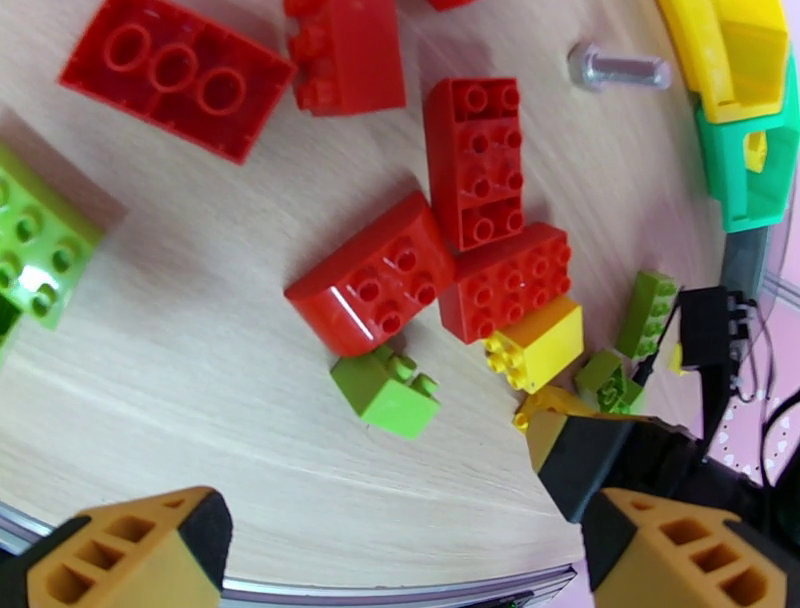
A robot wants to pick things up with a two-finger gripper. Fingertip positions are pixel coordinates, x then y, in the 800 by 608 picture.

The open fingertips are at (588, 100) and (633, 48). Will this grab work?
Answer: Yes

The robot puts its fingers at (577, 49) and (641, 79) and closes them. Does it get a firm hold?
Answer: Yes

